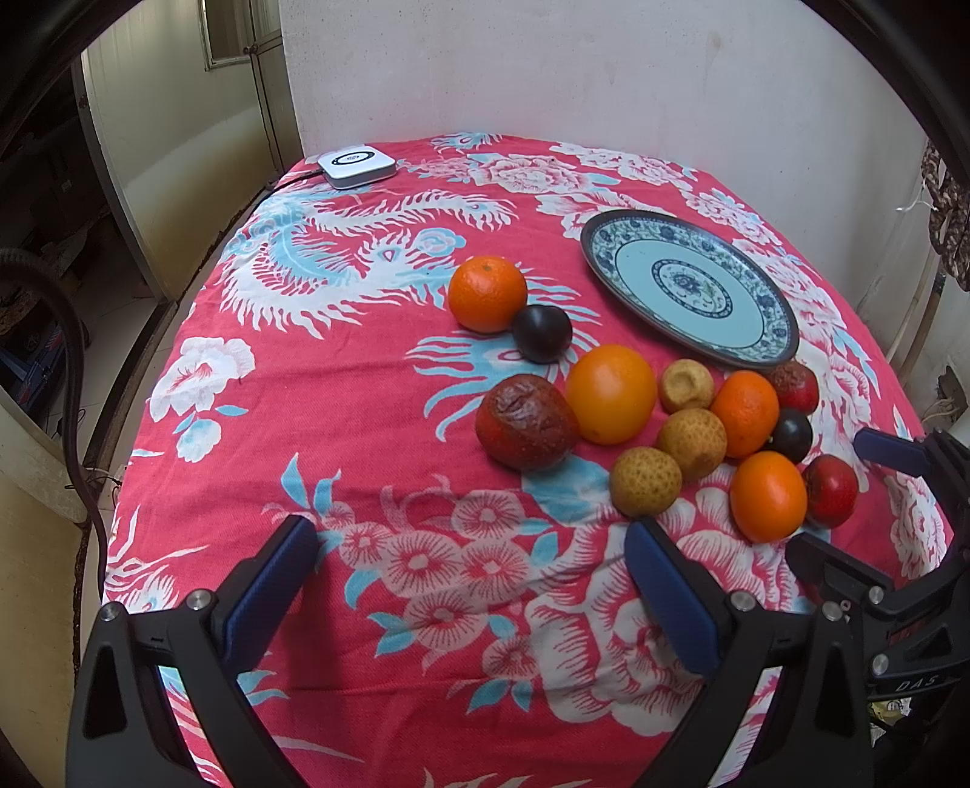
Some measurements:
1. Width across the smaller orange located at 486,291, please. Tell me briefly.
Roughly 33 mm.
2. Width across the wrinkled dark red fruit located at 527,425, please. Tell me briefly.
Roughly 30 mm.
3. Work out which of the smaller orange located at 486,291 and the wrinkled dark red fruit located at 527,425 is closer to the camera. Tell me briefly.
The wrinkled dark red fruit is nearer.
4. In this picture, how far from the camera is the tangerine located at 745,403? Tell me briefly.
The camera is 107 mm from the tangerine located at 745,403.
